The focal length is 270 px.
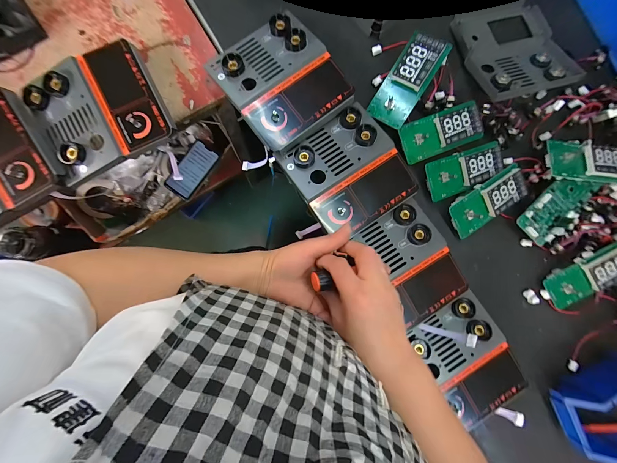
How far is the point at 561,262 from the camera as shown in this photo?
1.477ft

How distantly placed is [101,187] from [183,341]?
2.673 feet

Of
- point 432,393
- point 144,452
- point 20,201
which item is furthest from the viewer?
point 20,201

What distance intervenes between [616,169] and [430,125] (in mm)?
283

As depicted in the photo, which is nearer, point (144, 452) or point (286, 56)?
point (144, 452)

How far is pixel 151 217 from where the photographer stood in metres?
0.740

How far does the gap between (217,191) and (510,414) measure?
1051 millimetres

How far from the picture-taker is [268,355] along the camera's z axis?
161 millimetres

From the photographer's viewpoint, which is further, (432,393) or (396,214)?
(396,214)

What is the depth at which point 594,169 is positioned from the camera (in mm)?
411

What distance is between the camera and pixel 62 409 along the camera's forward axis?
10.7 cm

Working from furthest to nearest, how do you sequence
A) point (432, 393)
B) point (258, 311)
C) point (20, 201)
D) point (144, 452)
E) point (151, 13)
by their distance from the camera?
point (151, 13) → point (20, 201) → point (432, 393) → point (258, 311) → point (144, 452)

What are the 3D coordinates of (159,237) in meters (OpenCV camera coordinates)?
(-0.564, 0.024, 1.027)

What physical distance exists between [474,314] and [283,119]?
15.81 inches

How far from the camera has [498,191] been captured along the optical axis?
421 mm

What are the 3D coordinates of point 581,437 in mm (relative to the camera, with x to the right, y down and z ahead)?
(417, 315, 414)

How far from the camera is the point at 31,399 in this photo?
0.107m

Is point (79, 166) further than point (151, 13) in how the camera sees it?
No

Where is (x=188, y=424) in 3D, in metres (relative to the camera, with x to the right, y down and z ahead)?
(-0.050, 0.080, 0.113)

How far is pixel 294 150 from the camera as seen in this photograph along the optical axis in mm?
385

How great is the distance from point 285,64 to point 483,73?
12.47 inches

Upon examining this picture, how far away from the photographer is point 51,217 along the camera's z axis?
0.690m

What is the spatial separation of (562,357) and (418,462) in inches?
17.23
